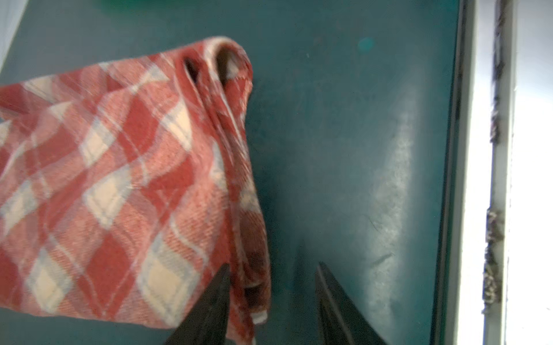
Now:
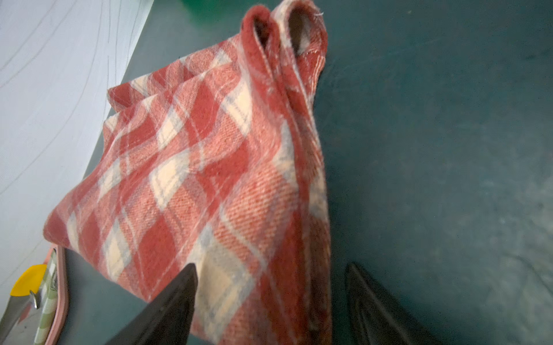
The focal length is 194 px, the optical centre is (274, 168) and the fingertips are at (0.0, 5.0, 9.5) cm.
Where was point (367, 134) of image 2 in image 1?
[286, 145]
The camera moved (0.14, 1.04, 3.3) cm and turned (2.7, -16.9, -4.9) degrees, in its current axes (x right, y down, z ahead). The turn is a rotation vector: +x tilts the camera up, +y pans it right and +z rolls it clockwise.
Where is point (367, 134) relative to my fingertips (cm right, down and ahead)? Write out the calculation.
In image 1: (286, 145)
Lens distortion: small
Corrected for the turn = (286, 145) rotated by (-2.7, 16.9, 4.9) degrees = (348, 157)
Parallax in y = 157 - 134 = 23 px
Pixels from centre = 157 - 168 = -11 px
Depth = (focal length * move down - pixels from centre * move ahead) / parallax = (194 * 1.04 - (-11) * 3.3) / 23 = (201.76 - (-36.3)) / 23 = 238.06 / 23 = 10.4 cm
Right of the camera = (x - centre x) * depth / focal length = (367 - 274) * 10.4 / 194 = 5.0 cm
Down from the camera = (y - centre y) * depth / focal length = (134 - 168) * 10.4 / 194 = -1.8 cm
From the fingertips = (right, down, depth) - fingertips = (5.0, -1.8, 10.4) - (0.0, 5.0, 9.5) = (5.0, -6.8, 0.9) cm
Between the fingers? no
